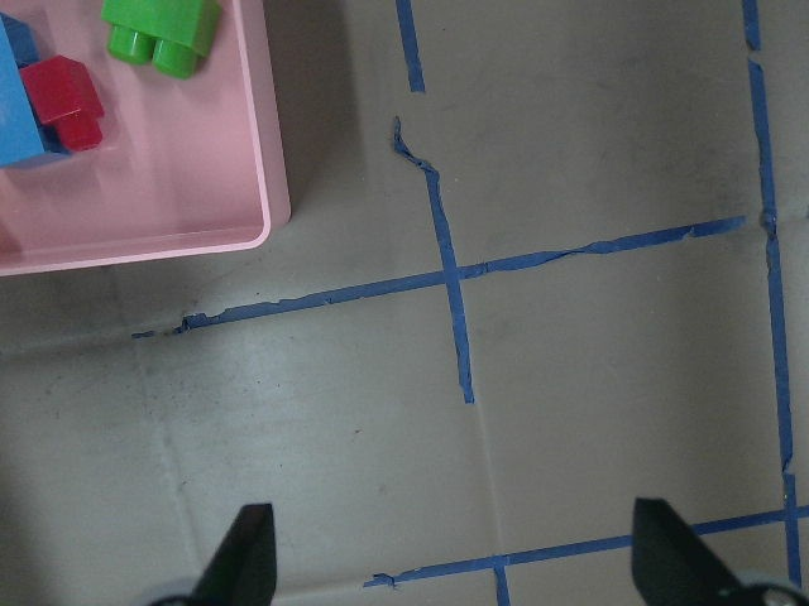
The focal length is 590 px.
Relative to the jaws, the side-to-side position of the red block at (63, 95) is 10 in to the left.
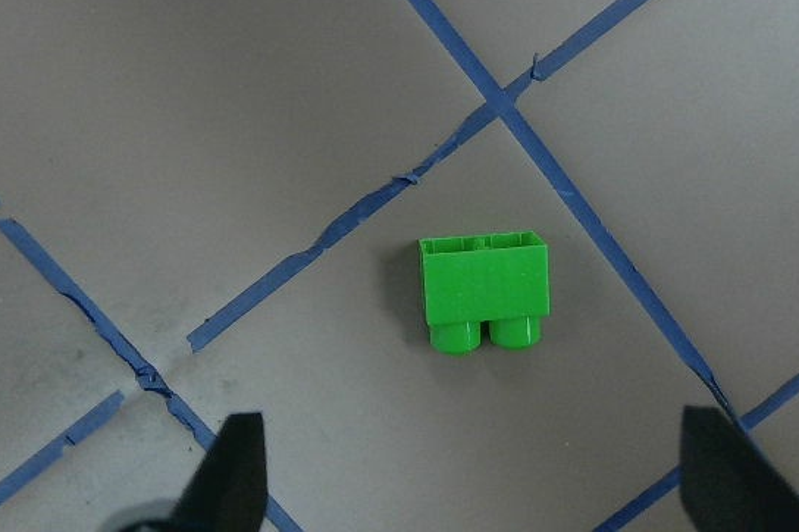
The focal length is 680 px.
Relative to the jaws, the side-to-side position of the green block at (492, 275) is 1 in to the right.
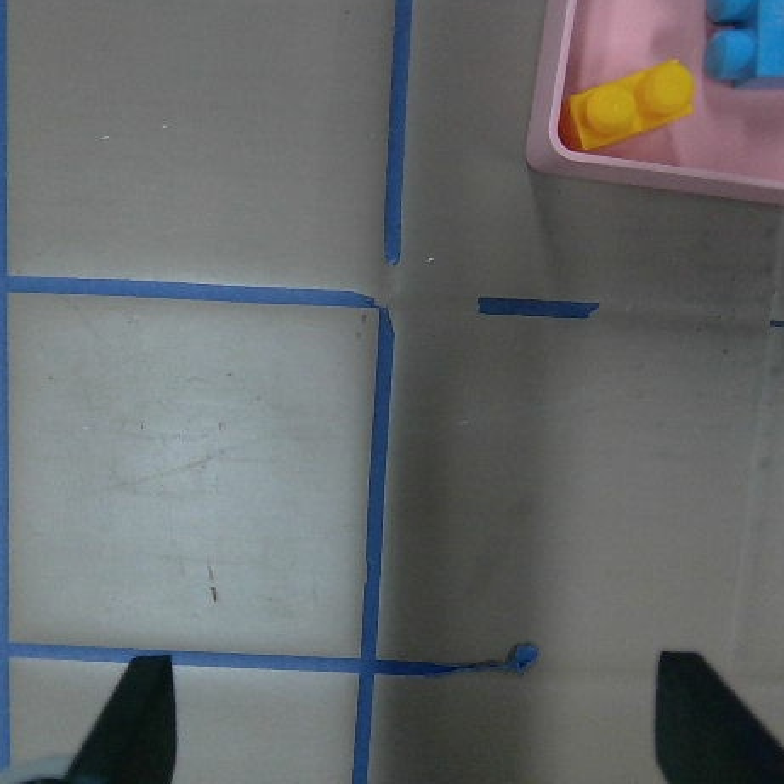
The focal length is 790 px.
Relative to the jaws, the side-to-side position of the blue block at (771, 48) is 8 in to the right.
